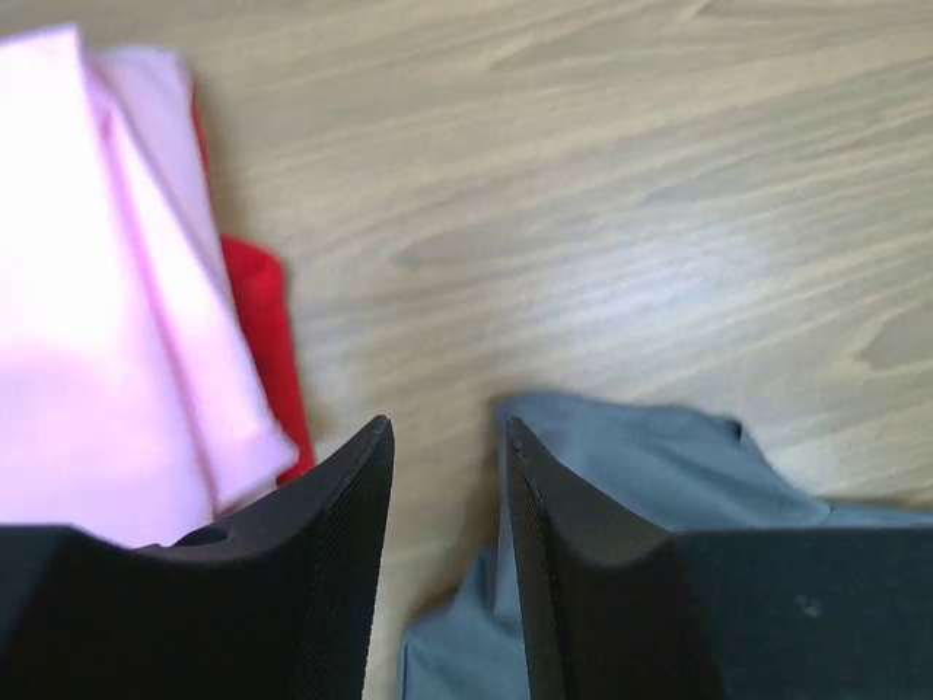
**Question:** How much lateral travel brings the tool tip in line with the grey cloth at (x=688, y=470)?
**Answer:** right by 10.5 centimetres

**Question:** How far is the grey cloth from me, looking through this camera?
**Answer:** 25.7 centimetres

